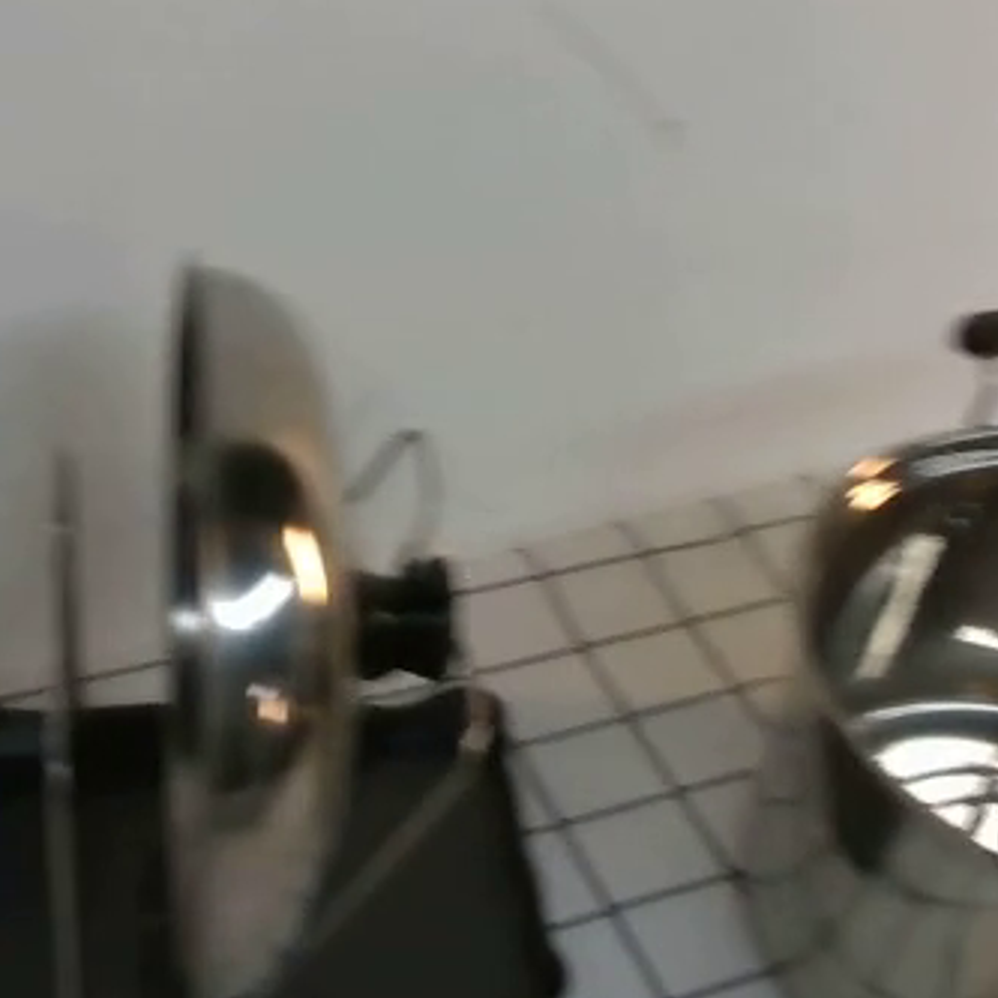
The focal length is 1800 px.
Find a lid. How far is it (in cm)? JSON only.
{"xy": [262, 579], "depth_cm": 39.9}
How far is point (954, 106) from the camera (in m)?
0.735
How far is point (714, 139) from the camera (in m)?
0.687
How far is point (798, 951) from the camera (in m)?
0.588
